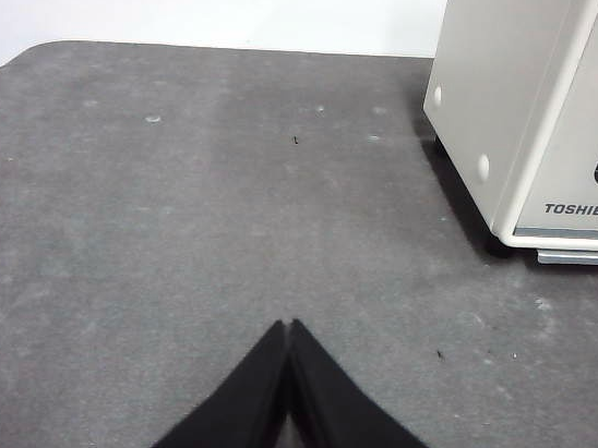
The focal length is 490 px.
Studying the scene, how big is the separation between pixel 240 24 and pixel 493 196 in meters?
0.49

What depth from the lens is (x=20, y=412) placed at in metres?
0.23

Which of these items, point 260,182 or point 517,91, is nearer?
point 517,91

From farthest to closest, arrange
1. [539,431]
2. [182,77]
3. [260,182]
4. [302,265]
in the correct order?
1. [182,77]
2. [260,182]
3. [302,265]
4. [539,431]

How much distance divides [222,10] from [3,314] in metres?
0.52

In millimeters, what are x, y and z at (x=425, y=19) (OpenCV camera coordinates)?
(172, -281, 679)

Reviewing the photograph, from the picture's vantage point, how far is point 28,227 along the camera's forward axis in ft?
1.11

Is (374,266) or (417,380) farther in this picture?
(374,266)

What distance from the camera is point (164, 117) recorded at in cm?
49.8

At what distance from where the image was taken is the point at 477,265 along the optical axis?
33.6 centimetres

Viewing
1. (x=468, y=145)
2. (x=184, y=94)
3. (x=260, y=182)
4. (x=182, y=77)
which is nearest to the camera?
(x=468, y=145)

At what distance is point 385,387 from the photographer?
0.829 feet

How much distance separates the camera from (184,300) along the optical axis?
0.29 meters

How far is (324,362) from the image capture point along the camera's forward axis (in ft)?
0.31

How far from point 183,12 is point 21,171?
36.8 cm

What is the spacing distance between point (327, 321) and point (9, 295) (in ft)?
0.61

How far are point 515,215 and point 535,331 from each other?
0.07 m

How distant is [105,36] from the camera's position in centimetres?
68.1

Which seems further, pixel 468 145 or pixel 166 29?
pixel 166 29

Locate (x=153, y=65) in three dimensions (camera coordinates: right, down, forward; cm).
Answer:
(-18.4, -20.0, 62.0)

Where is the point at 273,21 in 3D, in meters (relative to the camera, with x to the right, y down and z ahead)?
(-0.035, -0.278, 0.675)

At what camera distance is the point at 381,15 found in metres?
0.67
